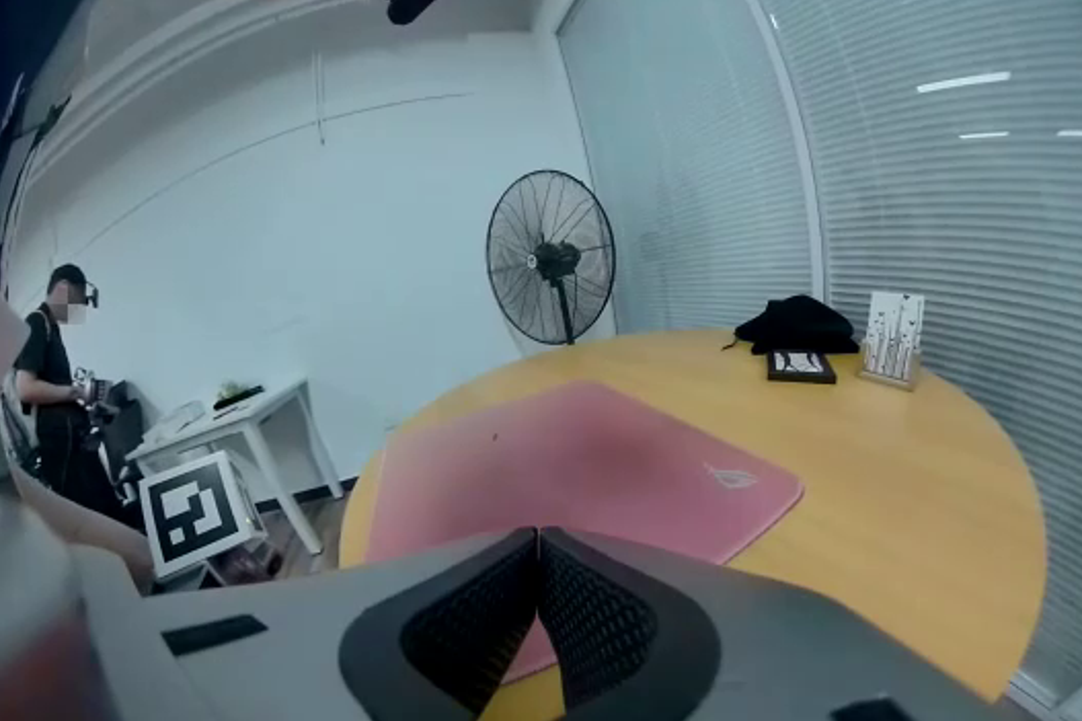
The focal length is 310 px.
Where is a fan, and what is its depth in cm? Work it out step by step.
Pixel: (547, 235)
Opposite edges: (487, 257), (614, 257)
Span in pixels = 614 − 487 = 127 px
Actual span ≈ 55.4 cm
Depth = focal length × actual span ÷ span in pixels = 310 × 55.4 ÷ 127 = 135.2 cm
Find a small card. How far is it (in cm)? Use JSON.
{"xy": [789, 366], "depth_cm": 45.0}
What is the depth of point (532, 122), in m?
1.431
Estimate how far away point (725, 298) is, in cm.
93.5
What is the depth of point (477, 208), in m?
1.485
